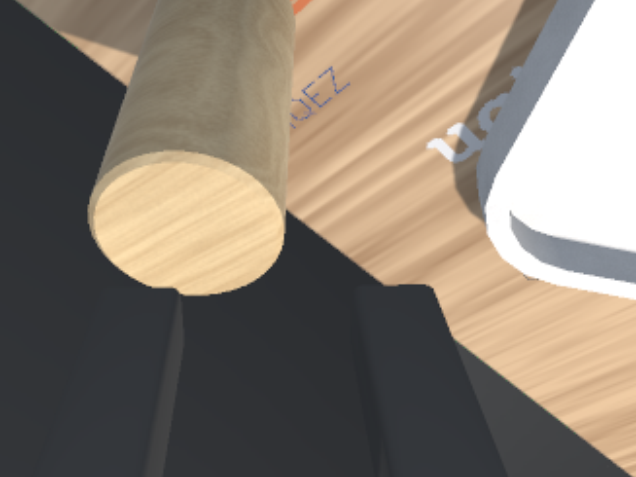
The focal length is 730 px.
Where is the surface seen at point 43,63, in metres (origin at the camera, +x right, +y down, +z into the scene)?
(-0.276, -0.176, 0.710)

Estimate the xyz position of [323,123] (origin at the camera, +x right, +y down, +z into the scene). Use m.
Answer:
(0.001, -0.034, 0.218)

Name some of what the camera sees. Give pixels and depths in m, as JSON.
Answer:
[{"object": "cylinder", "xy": [203, 135], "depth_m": 0.128}]

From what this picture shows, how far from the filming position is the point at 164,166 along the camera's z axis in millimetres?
124

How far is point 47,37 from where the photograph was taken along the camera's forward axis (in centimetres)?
73.5

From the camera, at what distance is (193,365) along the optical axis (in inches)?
25.98

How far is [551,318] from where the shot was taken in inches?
11.00

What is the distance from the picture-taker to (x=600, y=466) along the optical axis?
2.188 metres

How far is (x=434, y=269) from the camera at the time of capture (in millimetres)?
261

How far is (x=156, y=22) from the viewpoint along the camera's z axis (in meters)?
0.166

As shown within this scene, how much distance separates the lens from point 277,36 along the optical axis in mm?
167
